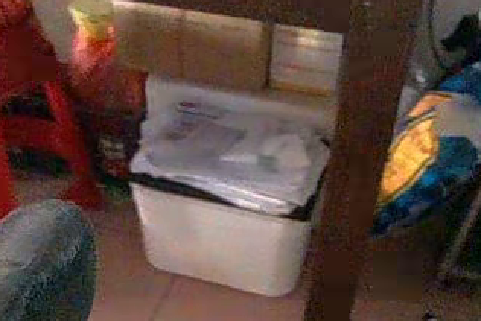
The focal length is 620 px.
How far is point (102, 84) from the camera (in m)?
1.285
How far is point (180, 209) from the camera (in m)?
1.068
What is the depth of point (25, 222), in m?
0.088
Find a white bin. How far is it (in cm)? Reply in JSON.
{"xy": [218, 244], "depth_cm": 110.4}
